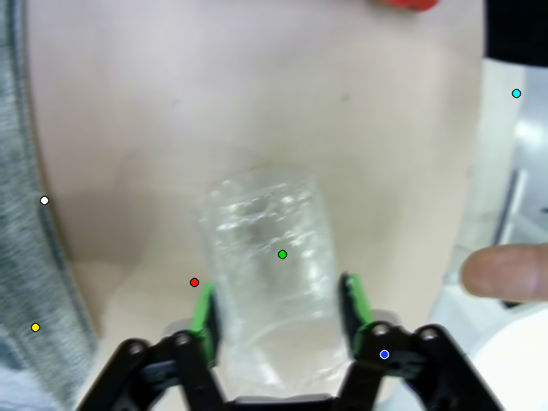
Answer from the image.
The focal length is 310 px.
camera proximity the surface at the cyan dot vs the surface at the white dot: The surface at the white dot.
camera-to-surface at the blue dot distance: 9 cm.
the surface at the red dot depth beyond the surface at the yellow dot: 6 cm.
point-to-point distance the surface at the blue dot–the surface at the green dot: 9 cm.
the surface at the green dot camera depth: 16 cm.
